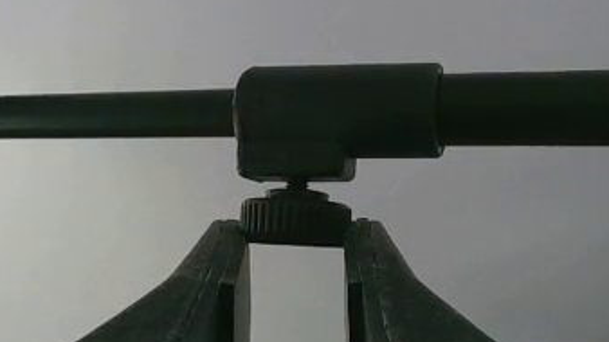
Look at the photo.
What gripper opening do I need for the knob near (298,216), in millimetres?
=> 12 mm.
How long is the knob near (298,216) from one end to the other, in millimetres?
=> 21 mm.
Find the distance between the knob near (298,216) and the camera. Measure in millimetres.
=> 133 mm.
